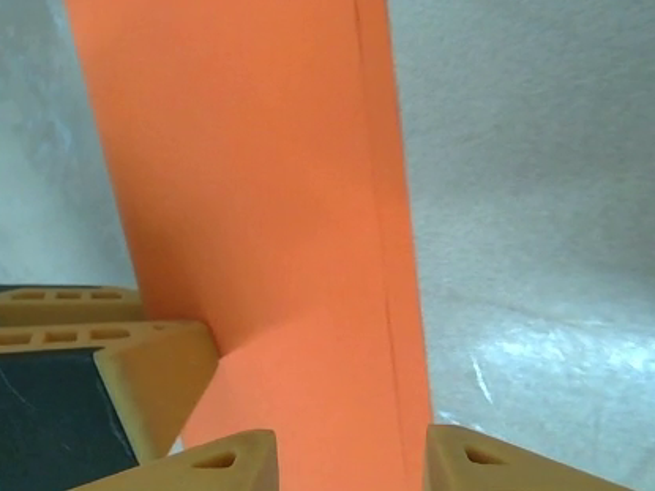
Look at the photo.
Which is further into the scene, the surface at [404, 474] or the surface at [409, 220]?
The surface at [404, 474].
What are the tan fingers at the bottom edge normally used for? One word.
Gripping
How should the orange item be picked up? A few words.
Gently, pinching one edge
Can you tell how far the paper at [258, 172] is from the camera? Use metres. No need to be exact.
0.16m.
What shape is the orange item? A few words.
A long, flat strip
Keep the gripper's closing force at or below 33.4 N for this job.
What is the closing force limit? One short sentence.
The closing force limit is 33.4 N.
